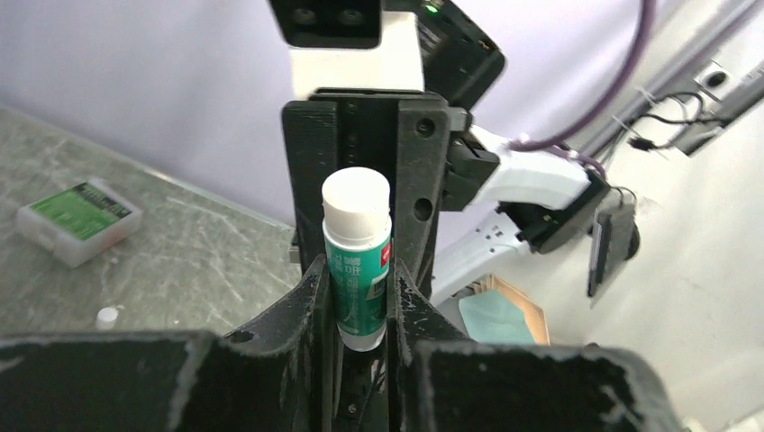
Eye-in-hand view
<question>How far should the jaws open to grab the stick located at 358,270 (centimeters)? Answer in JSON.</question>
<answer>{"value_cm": 1.7}</answer>
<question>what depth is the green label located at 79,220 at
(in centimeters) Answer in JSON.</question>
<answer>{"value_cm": 49.2}</answer>
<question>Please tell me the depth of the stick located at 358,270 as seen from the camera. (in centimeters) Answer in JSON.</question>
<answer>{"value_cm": 10.9}</answer>
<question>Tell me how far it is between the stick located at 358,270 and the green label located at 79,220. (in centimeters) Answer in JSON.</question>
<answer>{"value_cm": 53.9}</answer>
